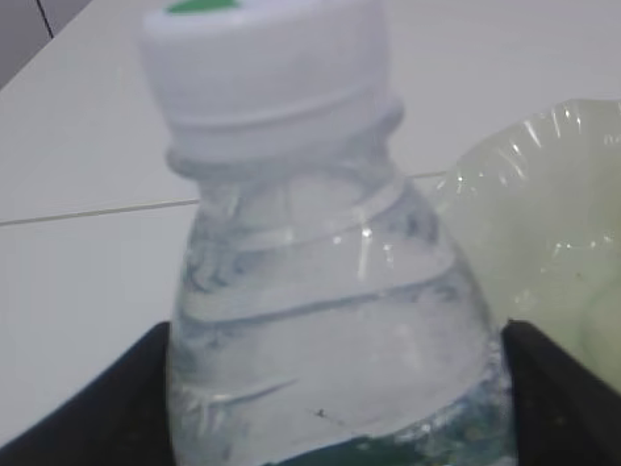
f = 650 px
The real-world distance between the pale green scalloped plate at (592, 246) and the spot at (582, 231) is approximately 0.3 inches.
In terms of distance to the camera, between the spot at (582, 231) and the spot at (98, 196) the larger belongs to the spot at (98, 196).
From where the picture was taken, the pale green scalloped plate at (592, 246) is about 11.4 inches away.
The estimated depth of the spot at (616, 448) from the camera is 3.0 inches.
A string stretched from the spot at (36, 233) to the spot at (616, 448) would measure 14.3 inches.
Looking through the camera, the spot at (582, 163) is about 11.5 inches away.
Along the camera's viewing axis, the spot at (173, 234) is 14.3 inches out.
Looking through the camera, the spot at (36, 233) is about 15.1 inches away.
